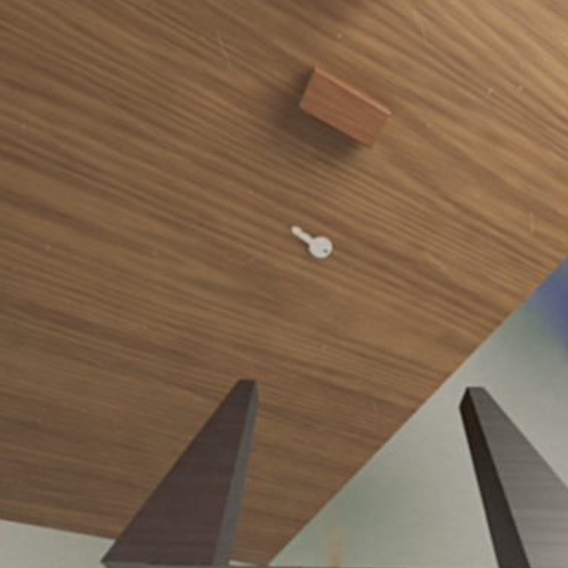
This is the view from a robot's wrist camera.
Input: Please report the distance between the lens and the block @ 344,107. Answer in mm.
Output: 288 mm
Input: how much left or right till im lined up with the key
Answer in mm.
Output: 31 mm to the left
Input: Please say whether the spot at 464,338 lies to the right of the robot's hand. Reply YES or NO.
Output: YES
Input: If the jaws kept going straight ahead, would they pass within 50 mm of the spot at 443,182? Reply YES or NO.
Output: NO
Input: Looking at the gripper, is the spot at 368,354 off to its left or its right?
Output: Right
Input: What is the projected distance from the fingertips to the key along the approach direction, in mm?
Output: 261 mm
